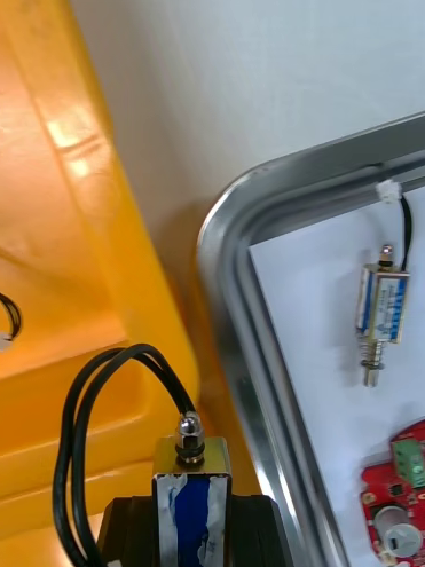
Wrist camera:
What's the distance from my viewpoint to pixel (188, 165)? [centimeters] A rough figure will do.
About 18 centimeters from the camera.
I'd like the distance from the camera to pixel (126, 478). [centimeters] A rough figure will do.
Close to 14 centimeters.
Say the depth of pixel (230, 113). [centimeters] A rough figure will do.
18 centimeters from the camera.
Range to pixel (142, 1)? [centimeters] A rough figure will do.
Depth: 17 centimeters.
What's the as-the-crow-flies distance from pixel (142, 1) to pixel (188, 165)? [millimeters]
Approximately 63 millimeters.
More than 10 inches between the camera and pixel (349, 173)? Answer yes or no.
No
